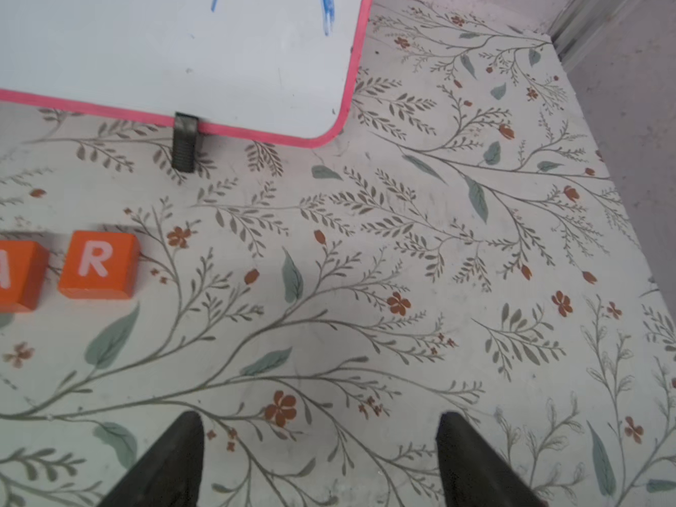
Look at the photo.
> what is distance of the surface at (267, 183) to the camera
22.8 cm
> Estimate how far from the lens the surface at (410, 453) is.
18.6 cm
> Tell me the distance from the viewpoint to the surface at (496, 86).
34.6 cm
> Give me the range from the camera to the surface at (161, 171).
21.0 cm
